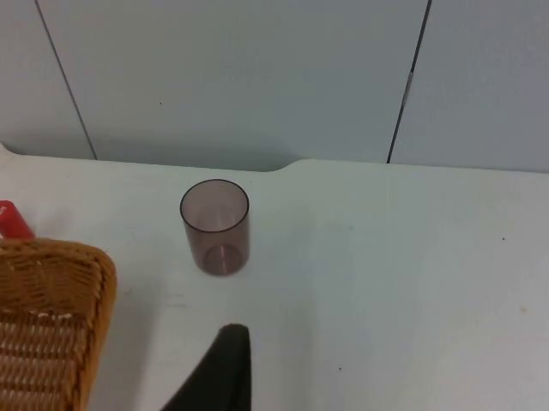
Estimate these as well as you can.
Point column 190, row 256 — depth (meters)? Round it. 0.60 m
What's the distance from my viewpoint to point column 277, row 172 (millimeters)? 693 mm
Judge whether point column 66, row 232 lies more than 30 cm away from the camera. yep
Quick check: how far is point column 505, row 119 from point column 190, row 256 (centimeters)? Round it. 41 cm
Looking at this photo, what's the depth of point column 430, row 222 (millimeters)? 640 mm
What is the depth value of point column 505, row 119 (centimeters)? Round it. 63 cm
